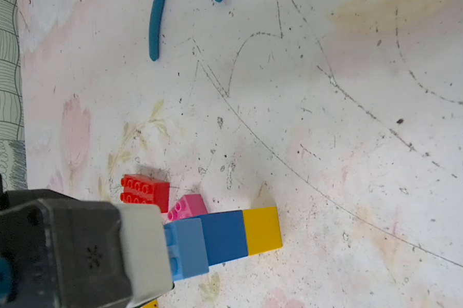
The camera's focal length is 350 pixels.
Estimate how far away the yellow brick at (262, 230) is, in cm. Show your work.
Physical span ≈ 3.1 cm
Edges: (259, 209), (266, 251)
Apparent span = √((266 - 259)² + (251 - 209)²) = 43 px
Distance = focal length × physical span / apparent span = 350 × 3.1 / 43 = 25.2 cm
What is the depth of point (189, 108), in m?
0.348
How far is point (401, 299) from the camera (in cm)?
21.8
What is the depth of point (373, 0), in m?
0.223
